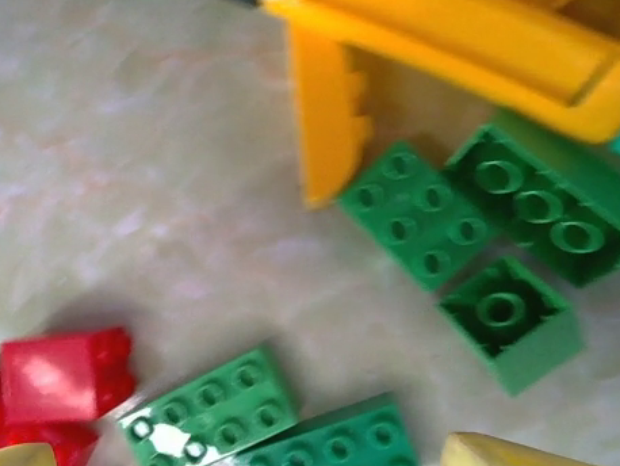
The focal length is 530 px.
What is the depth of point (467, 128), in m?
0.201
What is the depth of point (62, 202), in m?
0.232
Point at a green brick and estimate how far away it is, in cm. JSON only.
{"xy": [349, 458], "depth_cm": 18.6}
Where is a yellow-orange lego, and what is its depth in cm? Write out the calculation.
Location: (335, 133)
Endpoints: (324, 36), (339, 190)
Span in pixels = √((339 − 324)² + (190 − 36)²) = 155 px
Actual span ≈ 5.3 cm
Distance = focal length × actual span / span in pixels = 530 × 5.3 / 155 = 18.1 cm
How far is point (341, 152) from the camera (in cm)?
17.8
